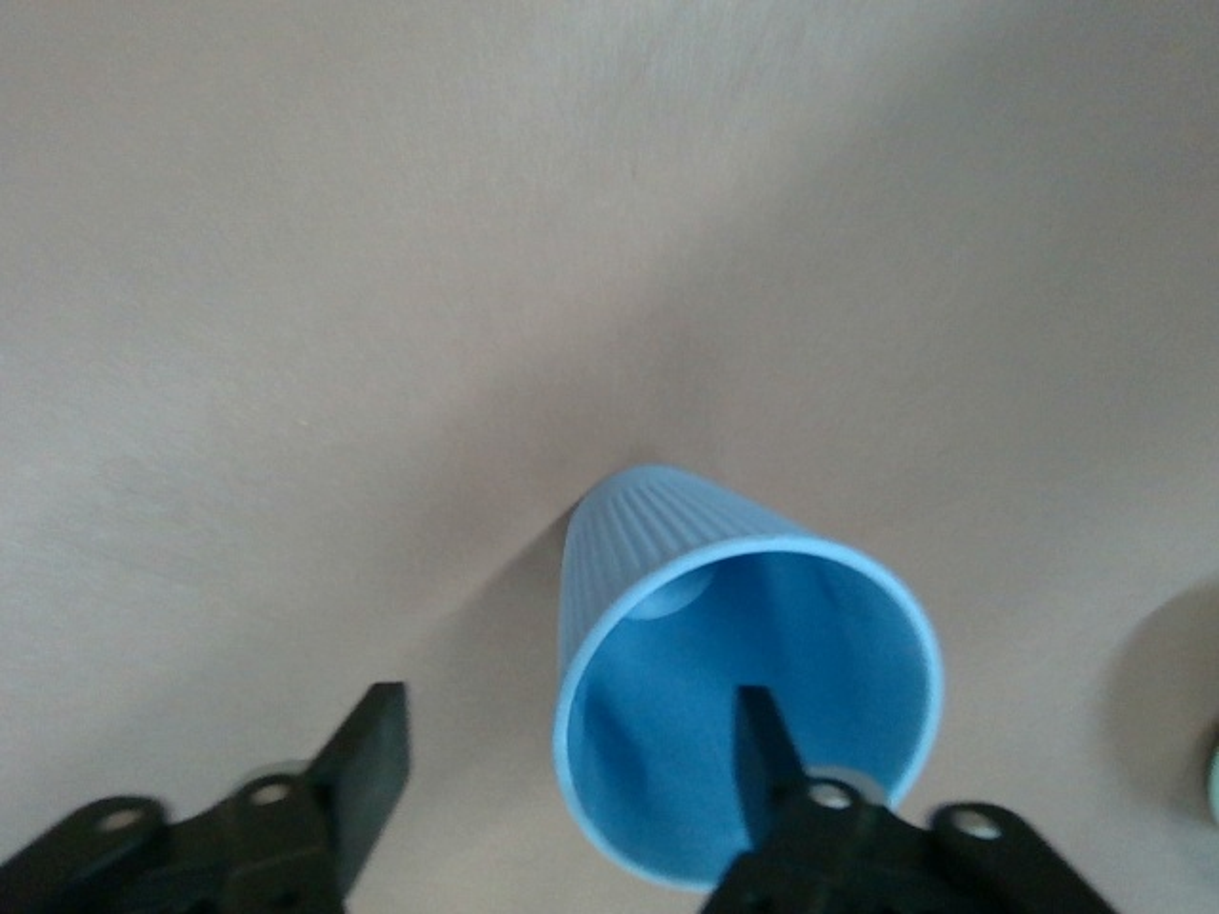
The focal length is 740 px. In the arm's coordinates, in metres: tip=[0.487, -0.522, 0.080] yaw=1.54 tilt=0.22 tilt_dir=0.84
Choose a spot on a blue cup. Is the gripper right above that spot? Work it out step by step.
Blue cup: pixel (671, 715)
Where the gripper would land: (569, 744)
Offset right in the image ≈ 0.033 m
Offset up in the image ≈ -0.021 m, after correcting for the viewing angle (in raw pixels, the point is above the landing spot)
Image right, in the arm's axes = (cos(yaw), sin(yaw)) = (cos(1.54), sin(1.54)) = (0.031, 1.000)
Image up, in the arm's axes = (-sin(yaw), cos(yaw)) = (-1.000, 0.031)
Move = offset right × image right + offset up × image up = 0.033 × (0.031, 1.000) + (-0.021) × (-1.000, 0.031) = (0.022, 0.032) m
Target = tip + move = (0.487, -0.522) + (0.022, 0.032) = (0.509, -0.490) m
Distance to move = √(0.022² + 0.032²) = 0.039 m
Lined up (within 0.02 m)? 0.039 ≥ 0.02, so no
